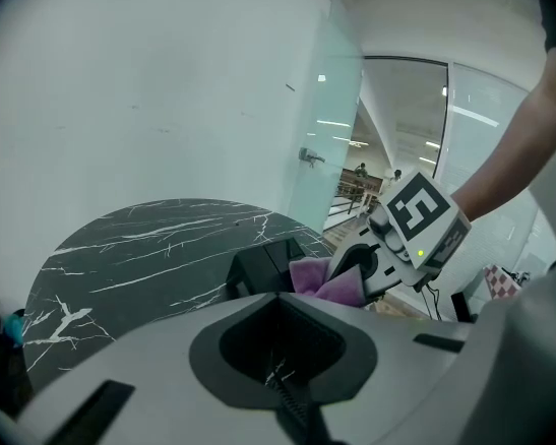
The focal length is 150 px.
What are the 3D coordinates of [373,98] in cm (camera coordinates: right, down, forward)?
(163.1, -211.5, 192.8)

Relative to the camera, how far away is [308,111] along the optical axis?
918mm

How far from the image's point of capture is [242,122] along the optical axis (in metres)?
0.68

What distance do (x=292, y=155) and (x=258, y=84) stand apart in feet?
1.59

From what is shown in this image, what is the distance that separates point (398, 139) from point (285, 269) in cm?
579.4

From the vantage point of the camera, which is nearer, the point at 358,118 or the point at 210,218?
the point at 210,218

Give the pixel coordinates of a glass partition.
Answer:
(399, 126)

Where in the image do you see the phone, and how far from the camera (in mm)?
[256, 266], 203 mm

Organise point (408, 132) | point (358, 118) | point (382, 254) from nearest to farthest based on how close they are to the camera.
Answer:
1. point (382, 254)
2. point (358, 118)
3. point (408, 132)

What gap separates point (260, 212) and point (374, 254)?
515 mm

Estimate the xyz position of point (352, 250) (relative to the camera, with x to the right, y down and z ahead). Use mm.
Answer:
(104, 39, 202)

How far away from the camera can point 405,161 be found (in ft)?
12.50

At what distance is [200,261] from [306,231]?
0.39m

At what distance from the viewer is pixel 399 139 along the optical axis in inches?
146.52

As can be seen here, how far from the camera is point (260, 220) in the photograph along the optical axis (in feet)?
1.87

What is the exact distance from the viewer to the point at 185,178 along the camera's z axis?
1.964 ft

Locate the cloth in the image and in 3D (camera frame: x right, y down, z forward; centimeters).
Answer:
[319,281], at (6.0, 8.6, 20.9)

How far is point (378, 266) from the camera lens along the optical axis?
162 millimetres

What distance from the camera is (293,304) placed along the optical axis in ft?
0.29

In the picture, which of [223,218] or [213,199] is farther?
[213,199]
